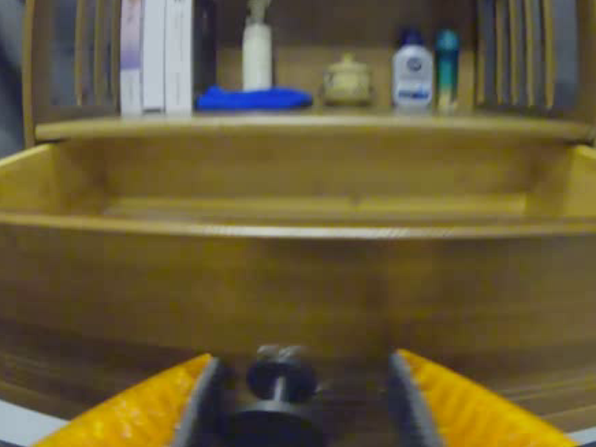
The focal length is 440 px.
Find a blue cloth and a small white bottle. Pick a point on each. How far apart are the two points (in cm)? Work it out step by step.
Blue cloth: pixel (219, 97), depth ≈ 55.6 cm
Small white bottle: pixel (254, 43), depth ≈ 63.0 cm
Offset across the image ≈ 12.1 cm
Depth offset = 63.0 - 55.6 = 7.4 cm
Distance = √(offset across the image² + depth offset²) = √(12.1² + 7.4²) = 14.2 cm
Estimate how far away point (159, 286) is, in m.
0.138
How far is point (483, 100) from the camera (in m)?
0.654
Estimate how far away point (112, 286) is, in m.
0.139
